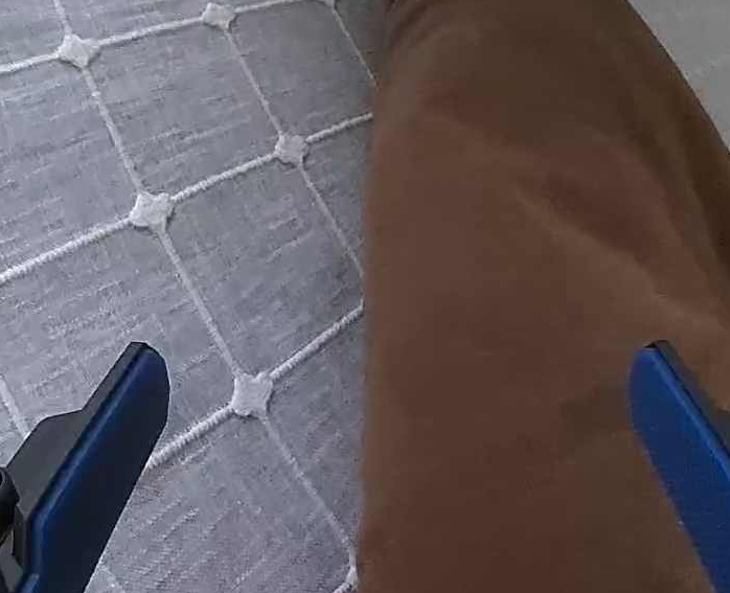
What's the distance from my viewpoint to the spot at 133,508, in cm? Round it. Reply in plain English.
The spot at 133,508 has a depth from the camera of 18 cm.
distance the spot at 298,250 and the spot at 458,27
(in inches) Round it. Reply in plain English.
The Euclidean distance from the spot at 298,250 to the spot at 458,27 measures 4 in.
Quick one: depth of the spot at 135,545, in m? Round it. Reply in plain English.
The depth of the spot at 135,545 is 0.18 m.
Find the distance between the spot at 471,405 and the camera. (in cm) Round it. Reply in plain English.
From the lens, the spot at 471,405 is about 17 cm away.
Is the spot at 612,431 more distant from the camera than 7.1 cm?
Yes.
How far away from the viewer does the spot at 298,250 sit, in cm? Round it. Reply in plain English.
The distance between the lens and the spot at 298,250 is 25 cm.
